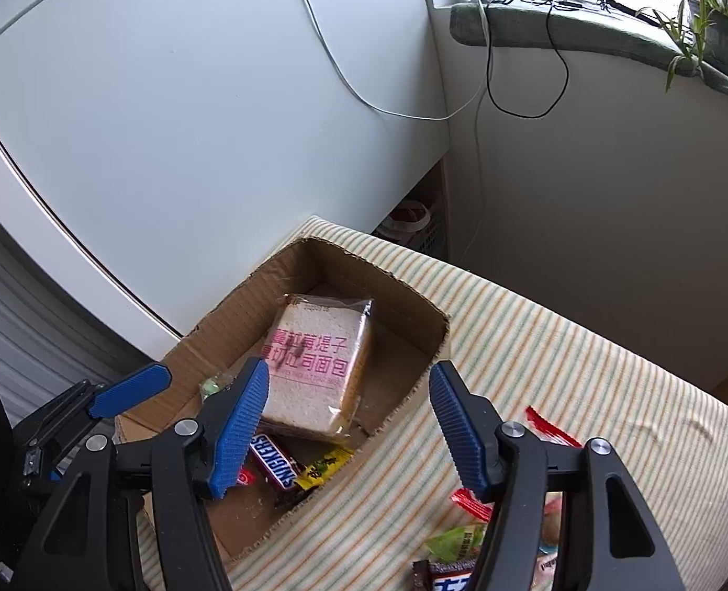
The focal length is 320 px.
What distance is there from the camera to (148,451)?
6.3 cm

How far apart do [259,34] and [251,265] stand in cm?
27.3

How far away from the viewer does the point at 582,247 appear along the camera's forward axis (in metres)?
0.557

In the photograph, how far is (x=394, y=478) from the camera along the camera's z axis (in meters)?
0.205

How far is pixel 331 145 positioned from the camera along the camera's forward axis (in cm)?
39.1

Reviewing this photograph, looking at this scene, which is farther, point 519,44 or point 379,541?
point 519,44

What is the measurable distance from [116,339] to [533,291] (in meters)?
0.887

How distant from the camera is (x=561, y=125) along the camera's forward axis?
41.5 centimetres

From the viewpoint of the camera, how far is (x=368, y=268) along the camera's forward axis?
246 mm

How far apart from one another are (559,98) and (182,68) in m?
0.530

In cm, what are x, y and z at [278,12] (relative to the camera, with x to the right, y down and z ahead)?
(-8.7, -30.5, 23.7)

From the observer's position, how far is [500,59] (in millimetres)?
396

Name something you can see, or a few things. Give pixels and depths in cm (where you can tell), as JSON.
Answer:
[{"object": "cardboard box", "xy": [412, 386]}, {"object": "yellow candy", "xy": [324, 467], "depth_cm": 19.5}, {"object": "wrapped toast slice", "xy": [315, 366], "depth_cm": 22.5}, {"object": "green packet", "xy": [457, 538], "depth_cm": 15.1}, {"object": "dark chocolate bar", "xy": [441, 582]}, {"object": "striped cloth", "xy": [605, 370], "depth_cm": 20.5}]

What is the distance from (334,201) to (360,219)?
75 millimetres

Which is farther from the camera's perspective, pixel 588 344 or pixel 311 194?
pixel 311 194

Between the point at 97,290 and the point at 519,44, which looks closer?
the point at 97,290

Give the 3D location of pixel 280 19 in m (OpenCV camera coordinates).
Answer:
(-0.086, -0.299, 0.245)

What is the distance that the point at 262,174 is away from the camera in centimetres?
33.3
